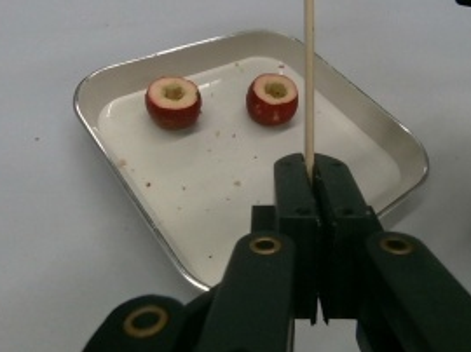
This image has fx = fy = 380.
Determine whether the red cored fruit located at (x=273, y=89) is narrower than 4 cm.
yep
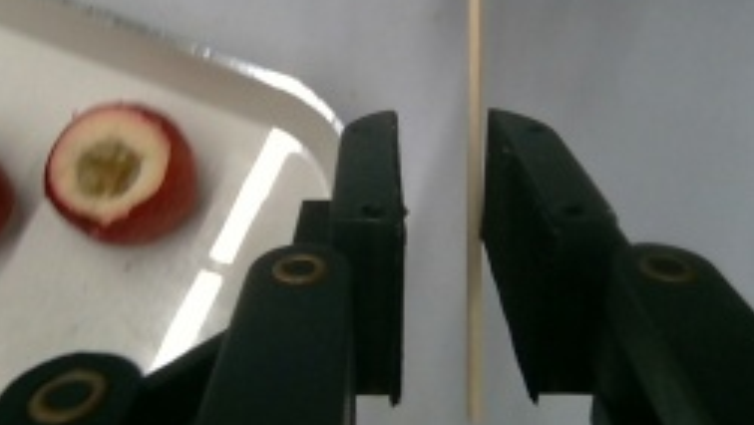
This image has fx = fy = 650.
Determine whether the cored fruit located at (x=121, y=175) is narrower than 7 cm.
yep
